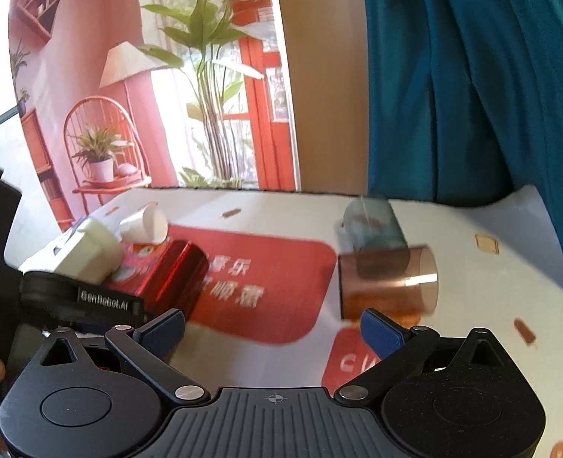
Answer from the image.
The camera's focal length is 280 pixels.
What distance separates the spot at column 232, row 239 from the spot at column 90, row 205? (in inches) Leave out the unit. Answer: 37.2
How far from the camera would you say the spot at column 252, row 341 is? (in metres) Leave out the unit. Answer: 0.256
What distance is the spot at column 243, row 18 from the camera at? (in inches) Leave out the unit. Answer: 21.8
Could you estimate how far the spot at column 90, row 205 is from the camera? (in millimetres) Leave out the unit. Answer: 991
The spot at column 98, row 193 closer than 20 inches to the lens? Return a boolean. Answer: false
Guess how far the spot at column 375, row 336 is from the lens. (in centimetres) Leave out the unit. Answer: 11.0
